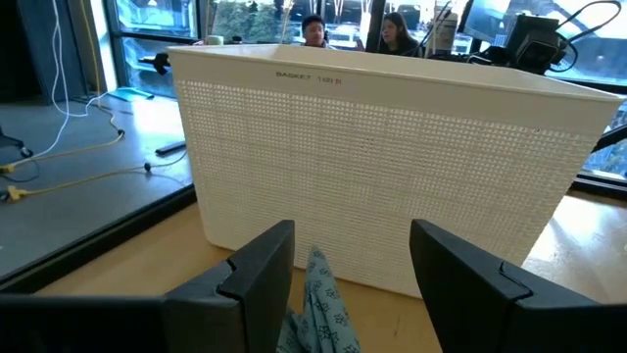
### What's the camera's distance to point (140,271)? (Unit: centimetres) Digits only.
32.7

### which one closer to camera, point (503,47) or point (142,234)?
point (142,234)

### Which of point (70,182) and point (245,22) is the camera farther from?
point (245,22)

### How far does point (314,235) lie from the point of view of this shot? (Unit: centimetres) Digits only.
30.0

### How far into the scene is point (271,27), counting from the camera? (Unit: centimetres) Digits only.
346.2

